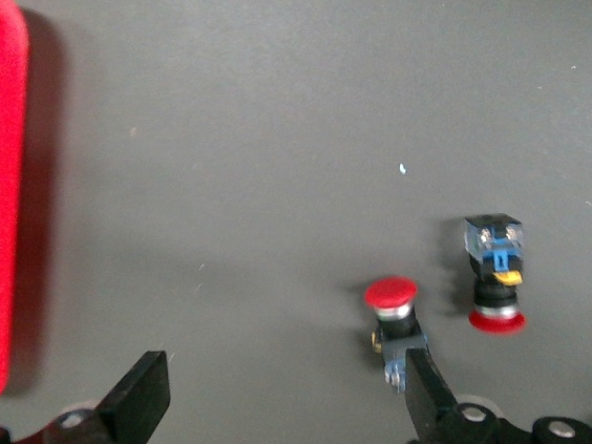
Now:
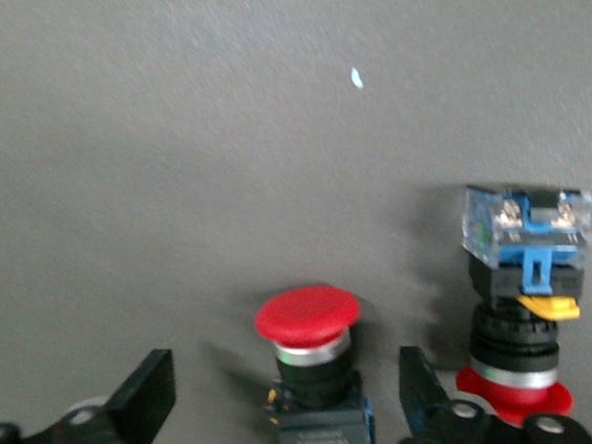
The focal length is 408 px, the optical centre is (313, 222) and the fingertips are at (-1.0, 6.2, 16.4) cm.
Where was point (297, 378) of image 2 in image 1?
[389, 324]
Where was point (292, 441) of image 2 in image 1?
[389, 354]
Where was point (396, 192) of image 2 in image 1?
[428, 224]
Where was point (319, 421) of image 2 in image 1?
[402, 343]
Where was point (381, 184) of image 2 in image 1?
[419, 221]
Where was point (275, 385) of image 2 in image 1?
[375, 330]
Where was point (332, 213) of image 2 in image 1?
[395, 239]
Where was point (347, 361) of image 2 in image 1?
[412, 313]
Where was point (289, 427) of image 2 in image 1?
[387, 347]
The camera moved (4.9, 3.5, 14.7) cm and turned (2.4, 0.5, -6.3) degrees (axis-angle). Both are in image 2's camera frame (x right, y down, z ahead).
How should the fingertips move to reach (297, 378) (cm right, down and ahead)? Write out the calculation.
In image 1: (389, 324)
Lens distortion: small
Without the rotation = (389, 324) rotated by (-2.4, -0.5, 6.3) degrees = (373, 350)
Parallax in x = 373 - 297 = 76 px
Pixels from centre = 373 - 313 = 60 px
Depth = (focal length × move right - pixels from centre × move ahead) / parallax = (408 × 4.9 - 60 × 14.7) / 76 = (1999.2 - 882) / 76 = 1117.2 / 76 = 14.7 cm
Right of the camera = (x - centre x) × depth / focal length = (297 - 313) × 14.7 / 408 = -0.6 cm
Down from the camera = (y - centre y) × depth / focal length = (378 - 222) × 14.7 / 408 = 5.6 cm
Offset = (right, down, depth) - fingertips = (-0.6, 5.6, 14.7) - (-1.0, 6.2, 16.4) = (0.4, -0.6, -1.7) cm
If I closed now, would that point be between the fingertips? yes
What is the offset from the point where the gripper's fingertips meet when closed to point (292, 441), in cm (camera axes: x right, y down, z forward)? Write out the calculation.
In image 1: (389, 354)
Lens distortion: small
Without the rotation = (389, 354) rotated by (-2.4, -0.5, 6.3) degrees = (370, 380)
Parallax in x = 370 - 292 = 78 px
Pixels from centre = 370 - 313 = 57 px
Depth = (focal length × move right - pixels from centre × move ahead) / parallax = (408 × 4.9 - 57 × 14.7) / 78 = (1999.2 - 837.9) / 78 = 1161.3 / 78 = 14.9 cm
Right of the camera = (x - centre x) × depth / focal length = (292 - 313) × 14.9 / 408 = -0.8 cm
Down from the camera = (y - centre y) × depth / focal length = (441 - 222) × 14.9 / 408 = 8.0 cm
Offset = (right, down, depth) - fingertips = (-0.8, 8.0, 14.9) - (-1.0, 6.2, 16.4) = (0.2, 1.8, -1.5) cm
If I closed now, would that point be between the fingertips? maybe
